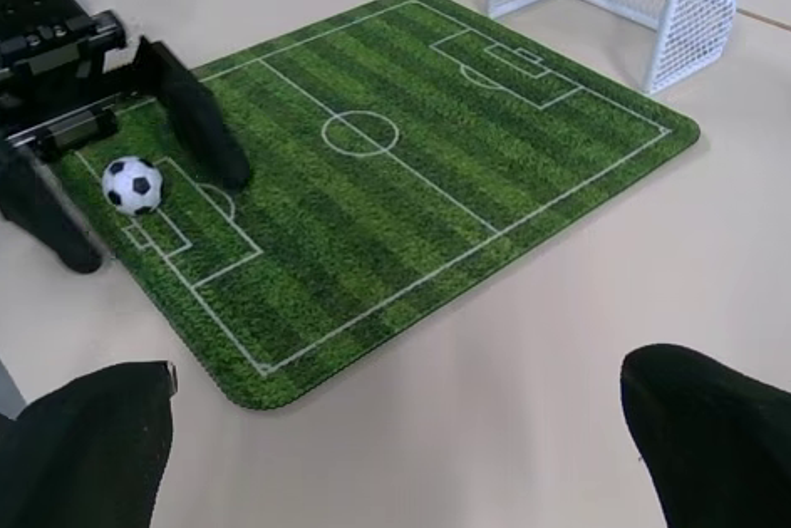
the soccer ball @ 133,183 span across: 0.022 meters.
